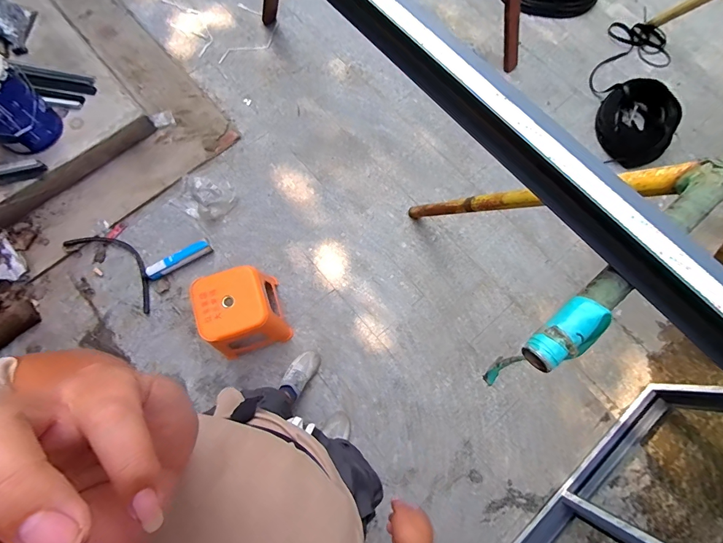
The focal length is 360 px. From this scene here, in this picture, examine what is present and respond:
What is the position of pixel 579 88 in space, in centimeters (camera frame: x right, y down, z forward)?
(123.1, -103.7, 202.3)

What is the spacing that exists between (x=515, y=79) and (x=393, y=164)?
0.893 m

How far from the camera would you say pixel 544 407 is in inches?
60.67

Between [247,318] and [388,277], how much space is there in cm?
66.7

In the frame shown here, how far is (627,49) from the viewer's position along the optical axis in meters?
2.131

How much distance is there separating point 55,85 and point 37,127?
272 millimetres

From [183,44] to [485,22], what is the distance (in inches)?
69.45

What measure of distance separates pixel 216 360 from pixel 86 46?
1.923 m

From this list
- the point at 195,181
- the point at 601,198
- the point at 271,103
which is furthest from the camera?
the point at 271,103

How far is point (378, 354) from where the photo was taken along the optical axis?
157.3 cm

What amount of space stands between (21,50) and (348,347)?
2287 millimetres

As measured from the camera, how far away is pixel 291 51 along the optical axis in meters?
2.069

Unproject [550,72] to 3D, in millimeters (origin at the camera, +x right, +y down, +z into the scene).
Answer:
(1082, -1142, 2050)

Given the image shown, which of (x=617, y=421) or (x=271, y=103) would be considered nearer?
(x=617, y=421)

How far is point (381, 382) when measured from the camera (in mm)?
1541

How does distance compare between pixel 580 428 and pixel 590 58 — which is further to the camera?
pixel 590 58

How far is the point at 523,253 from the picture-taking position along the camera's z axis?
5.750ft

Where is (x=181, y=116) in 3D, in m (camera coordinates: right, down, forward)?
(-0.947, -0.818, 1.886)

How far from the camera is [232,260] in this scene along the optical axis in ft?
5.587

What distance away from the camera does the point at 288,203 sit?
1.768m

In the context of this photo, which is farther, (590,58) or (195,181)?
(590,58)

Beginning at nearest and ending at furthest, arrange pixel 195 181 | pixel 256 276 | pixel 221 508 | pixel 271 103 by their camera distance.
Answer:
1. pixel 221 508
2. pixel 256 276
3. pixel 195 181
4. pixel 271 103

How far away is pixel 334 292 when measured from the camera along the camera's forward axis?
1657 mm
